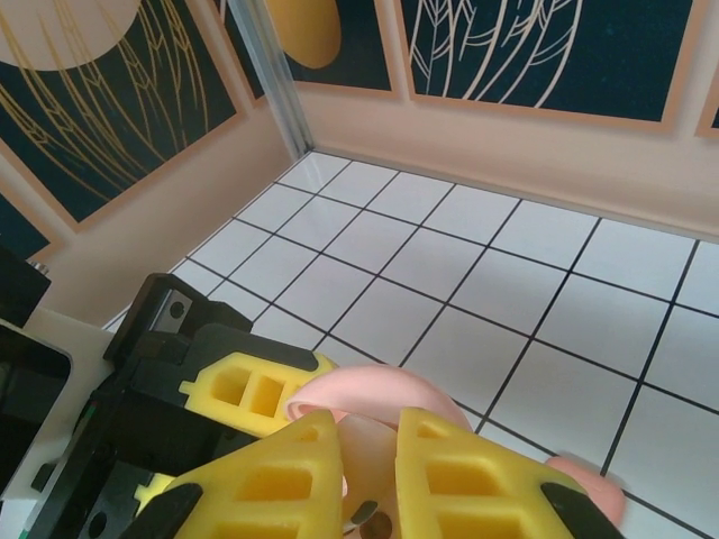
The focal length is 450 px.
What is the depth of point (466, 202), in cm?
61.5
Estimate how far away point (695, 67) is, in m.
0.41
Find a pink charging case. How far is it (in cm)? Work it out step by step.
Position in the image: (375, 392)
Edge pixels: (300, 388), (454, 403)
Span in pixels = sqrt((454 - 300)^2 + (403 - 388)^2) = 155 px
True span: about 3.6 cm
Distance from the camera = focal length * true span / span in pixels = 450 * 3.6 / 155 = 10.5 cm
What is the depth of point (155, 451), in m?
0.14
